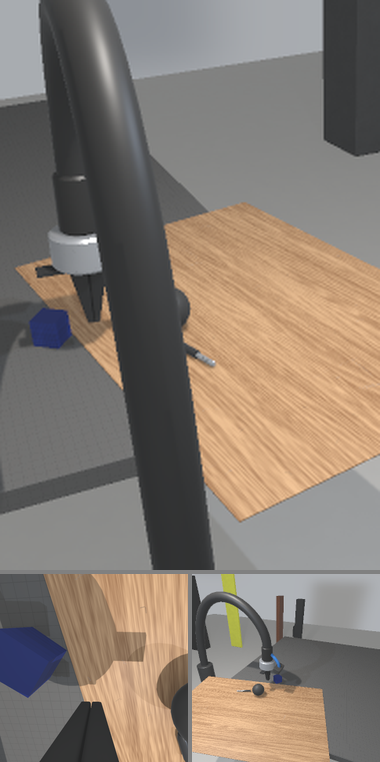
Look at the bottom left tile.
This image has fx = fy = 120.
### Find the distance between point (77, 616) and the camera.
Roughly 4.0 in

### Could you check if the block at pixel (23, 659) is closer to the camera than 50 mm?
No

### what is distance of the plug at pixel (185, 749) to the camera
Roughly 4.9 in

